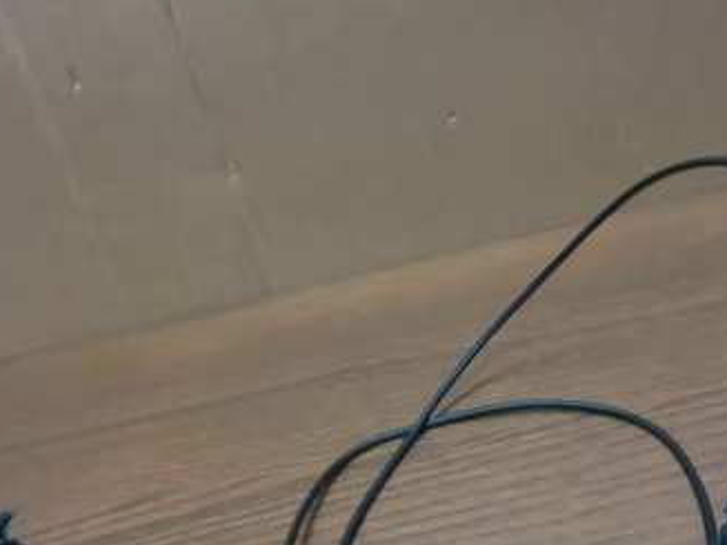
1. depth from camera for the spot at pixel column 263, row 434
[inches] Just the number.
18
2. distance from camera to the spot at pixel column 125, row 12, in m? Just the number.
0.57
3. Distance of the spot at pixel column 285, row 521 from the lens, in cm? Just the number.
38
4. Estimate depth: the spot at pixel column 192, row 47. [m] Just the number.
0.58
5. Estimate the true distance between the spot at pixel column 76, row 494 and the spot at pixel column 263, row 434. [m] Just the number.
0.13
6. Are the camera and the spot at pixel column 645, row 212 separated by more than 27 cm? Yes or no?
Yes
